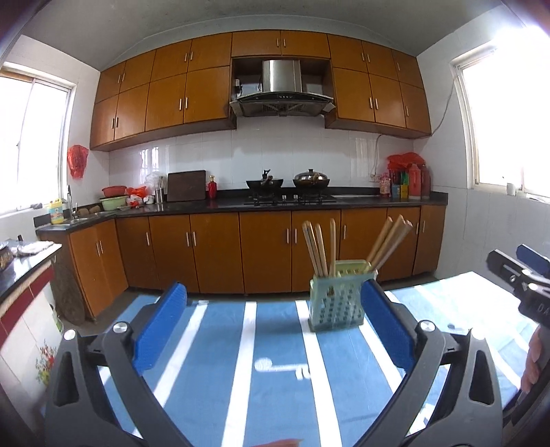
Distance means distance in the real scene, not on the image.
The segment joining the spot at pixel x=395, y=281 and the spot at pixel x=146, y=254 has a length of 2.3 metres.
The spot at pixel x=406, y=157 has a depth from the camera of 1.8 metres.
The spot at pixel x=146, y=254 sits 1.5 metres from the camera.
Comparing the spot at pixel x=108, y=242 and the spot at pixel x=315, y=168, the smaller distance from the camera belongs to the spot at pixel x=108, y=242.
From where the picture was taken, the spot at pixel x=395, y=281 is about 1.7 metres away.
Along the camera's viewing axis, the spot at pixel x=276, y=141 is 2.0 metres out.
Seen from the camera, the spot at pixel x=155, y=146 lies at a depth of 1.9 metres.
